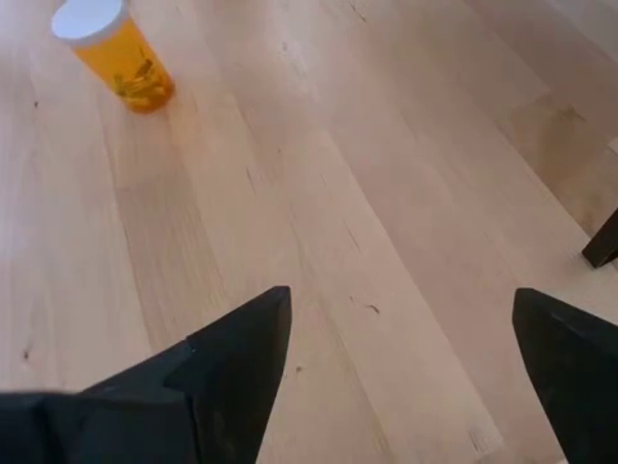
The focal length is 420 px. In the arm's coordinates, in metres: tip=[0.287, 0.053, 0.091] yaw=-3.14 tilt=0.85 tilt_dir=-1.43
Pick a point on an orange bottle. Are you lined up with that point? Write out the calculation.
Orange bottle: at (93, 25)
Where the gripper would land if lowered vertically: (424, 369)
Error right in the image ≈ -0.178 m
Error up in the image ≈ 0.184 m
Image right, in the arm's axes = (cos(yaw), sin(yaw)) = (cos(-3.14), sin(-3.14)) = (-1.000, -0.002)
Image up, in the arm's axes = (-sin(yaw), cos(yaw)) = (0.002, -1.000)
Move = error right × image right + error up × image up = -0.178 × (-1.000, -0.002) + 0.184 × (0.002, -1.000) = (0.178, -0.184) m
Goal = tip + move = (0.287, 0.053) + (0.178, -0.184) = (0.465, -0.131) m
Length of the move = √(0.178² + (-0.184)²) = 0.256 m
Lined up (within 0.02 m)? 0.256 ≥ 0.02, so no
